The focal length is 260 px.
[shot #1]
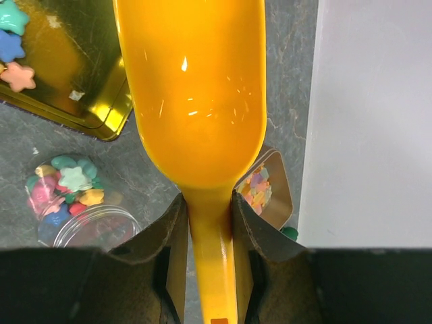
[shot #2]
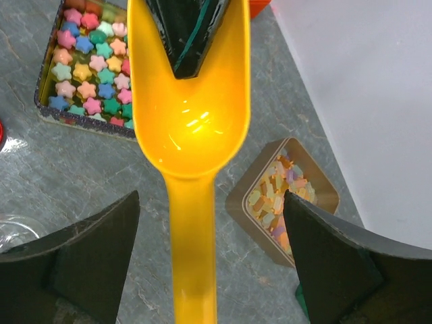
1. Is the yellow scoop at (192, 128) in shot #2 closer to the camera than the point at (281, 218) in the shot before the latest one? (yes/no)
Yes.
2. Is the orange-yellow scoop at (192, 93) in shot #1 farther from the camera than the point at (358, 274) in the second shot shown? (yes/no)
Yes.
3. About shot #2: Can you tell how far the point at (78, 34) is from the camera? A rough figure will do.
37 cm.
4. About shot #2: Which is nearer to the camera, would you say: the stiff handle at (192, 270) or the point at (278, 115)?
The stiff handle at (192, 270).
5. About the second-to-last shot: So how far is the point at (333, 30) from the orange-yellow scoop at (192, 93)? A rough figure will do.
46 cm.
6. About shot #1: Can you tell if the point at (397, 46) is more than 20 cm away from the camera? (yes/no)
Yes.
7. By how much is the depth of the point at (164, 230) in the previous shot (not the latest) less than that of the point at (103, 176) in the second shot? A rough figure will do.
28 cm.
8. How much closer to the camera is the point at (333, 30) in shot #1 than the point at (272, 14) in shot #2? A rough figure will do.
14 cm.
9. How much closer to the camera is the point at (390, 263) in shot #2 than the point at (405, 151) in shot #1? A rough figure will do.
39 cm.
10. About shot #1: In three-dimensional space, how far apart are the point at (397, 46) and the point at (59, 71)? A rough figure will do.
47 cm.
